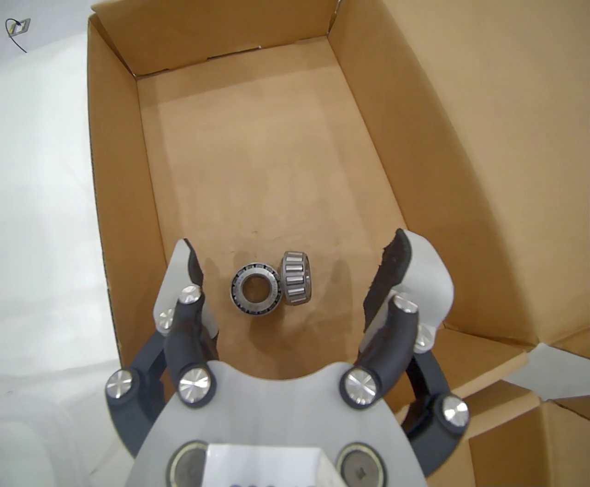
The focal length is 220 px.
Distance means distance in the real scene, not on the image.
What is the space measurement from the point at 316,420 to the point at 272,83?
0.800 feet

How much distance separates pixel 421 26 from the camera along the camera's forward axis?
0.141m

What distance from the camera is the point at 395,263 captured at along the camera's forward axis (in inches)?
3.52

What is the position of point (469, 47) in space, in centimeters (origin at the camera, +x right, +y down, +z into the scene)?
(12.1, -12.5, 13.1)

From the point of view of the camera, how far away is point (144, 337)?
12.3 cm

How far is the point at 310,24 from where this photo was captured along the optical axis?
7.87 inches

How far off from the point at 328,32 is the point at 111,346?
1.127 feet

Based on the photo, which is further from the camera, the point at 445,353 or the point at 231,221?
the point at 231,221

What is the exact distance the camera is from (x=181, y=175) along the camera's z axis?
7.30 inches

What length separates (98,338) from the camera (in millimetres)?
163

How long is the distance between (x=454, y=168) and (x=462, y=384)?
4.84 inches

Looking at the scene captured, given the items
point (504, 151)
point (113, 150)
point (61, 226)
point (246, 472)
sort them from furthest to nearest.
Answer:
point (61, 226) > point (113, 150) > point (504, 151) > point (246, 472)

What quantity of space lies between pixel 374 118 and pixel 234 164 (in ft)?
0.419

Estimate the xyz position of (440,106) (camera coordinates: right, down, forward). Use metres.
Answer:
(0.097, -0.082, 0.134)

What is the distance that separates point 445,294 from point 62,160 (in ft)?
0.994

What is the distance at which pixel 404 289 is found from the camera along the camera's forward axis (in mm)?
80

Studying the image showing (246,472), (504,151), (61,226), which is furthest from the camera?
(61,226)

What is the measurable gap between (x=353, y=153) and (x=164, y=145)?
16.7 cm

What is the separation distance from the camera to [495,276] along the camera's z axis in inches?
4.84

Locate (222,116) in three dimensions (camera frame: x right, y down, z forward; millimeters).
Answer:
(-60, -108, 197)

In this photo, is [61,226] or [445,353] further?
[61,226]

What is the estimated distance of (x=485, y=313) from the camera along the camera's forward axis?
13.1 centimetres
